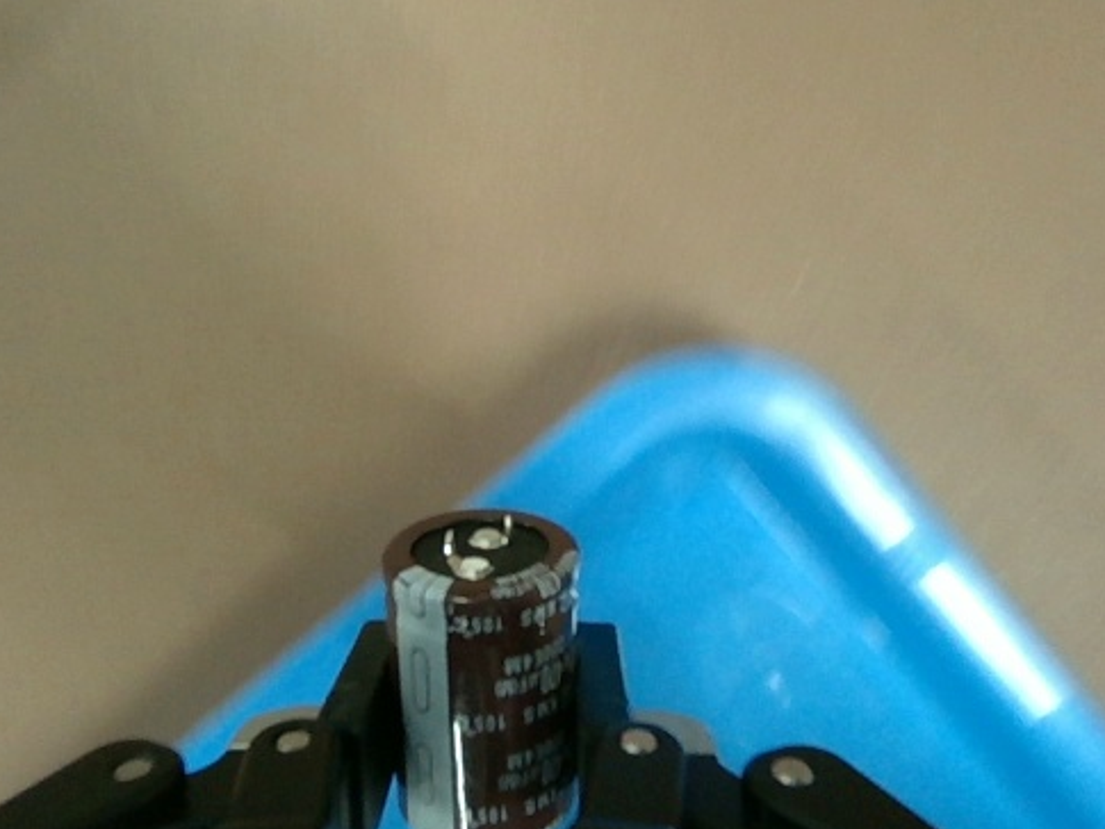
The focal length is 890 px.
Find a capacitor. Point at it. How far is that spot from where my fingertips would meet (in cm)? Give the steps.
Where the fingertips would meet: at (487, 705), depth ≈ 16.4 cm
Capacitor: at (484, 682), depth ≈ 12.5 cm
Forward = object depth − fingertip depth = 12.5 − 16.4 = -3.9 cm
Right of the fingertips ≈ 0.2 cm
Down from the fingertips ≈ -1.8 cm
Straight-line distance = √(forward² + right² + down²) = √((-3.9)² + 0.2² + (-1.8)²) = 4.3 cm
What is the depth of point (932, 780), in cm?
21.9
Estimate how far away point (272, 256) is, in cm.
20.8
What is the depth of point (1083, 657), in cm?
21.8
